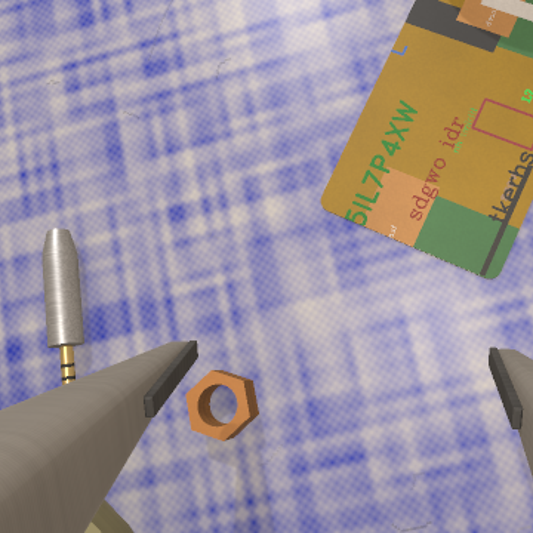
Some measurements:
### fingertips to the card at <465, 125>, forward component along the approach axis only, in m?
About 0.048m

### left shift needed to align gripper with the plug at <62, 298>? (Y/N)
Y

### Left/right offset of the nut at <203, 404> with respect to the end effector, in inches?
Left 1.5in

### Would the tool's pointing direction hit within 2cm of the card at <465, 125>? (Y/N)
N

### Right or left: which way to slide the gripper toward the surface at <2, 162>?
Left

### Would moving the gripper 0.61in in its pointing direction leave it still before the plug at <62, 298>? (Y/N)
Y

